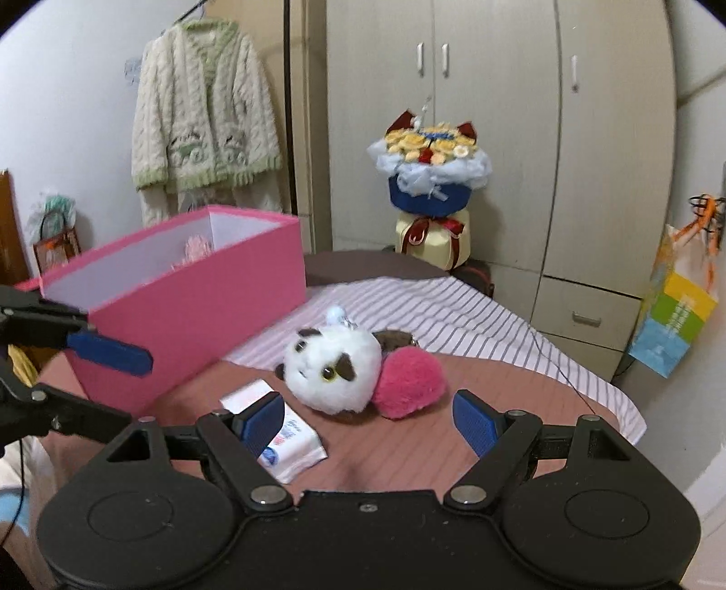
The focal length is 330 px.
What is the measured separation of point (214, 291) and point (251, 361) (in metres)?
0.078

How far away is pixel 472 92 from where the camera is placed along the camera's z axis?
2.370 feet

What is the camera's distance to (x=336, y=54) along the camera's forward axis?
2.649 ft

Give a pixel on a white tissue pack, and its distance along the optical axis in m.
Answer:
(291, 436), 0.218 m

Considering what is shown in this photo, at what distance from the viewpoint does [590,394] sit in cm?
27.9

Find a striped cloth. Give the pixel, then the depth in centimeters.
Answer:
(436, 313), 40.9 centimeters

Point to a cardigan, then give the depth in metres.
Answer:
[204, 127], 0.889 metres

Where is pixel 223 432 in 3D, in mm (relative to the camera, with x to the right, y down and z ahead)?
(-39, 30, 83)

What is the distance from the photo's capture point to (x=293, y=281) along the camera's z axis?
39.0 cm

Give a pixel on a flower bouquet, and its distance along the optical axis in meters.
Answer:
[431,173], 0.641 meters

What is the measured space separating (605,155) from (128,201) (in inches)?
73.88

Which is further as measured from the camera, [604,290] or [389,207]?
[389,207]

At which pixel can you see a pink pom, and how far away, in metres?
(409, 384), 0.245 metres

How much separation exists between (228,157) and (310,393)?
42.97 inches

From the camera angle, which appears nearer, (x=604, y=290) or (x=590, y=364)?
(x=604, y=290)

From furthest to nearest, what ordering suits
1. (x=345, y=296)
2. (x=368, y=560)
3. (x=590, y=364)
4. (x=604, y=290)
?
(x=590, y=364), (x=604, y=290), (x=345, y=296), (x=368, y=560)

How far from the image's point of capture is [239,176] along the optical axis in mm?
1071

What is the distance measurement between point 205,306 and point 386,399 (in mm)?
186

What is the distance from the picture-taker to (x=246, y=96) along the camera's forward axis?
0.952m

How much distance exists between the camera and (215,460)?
0.229 ft

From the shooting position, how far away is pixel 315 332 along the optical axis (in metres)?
0.245

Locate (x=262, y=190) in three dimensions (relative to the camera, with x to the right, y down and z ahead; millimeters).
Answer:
(-414, -516, 1216)

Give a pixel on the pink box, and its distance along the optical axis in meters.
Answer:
[191,309], 0.277 meters
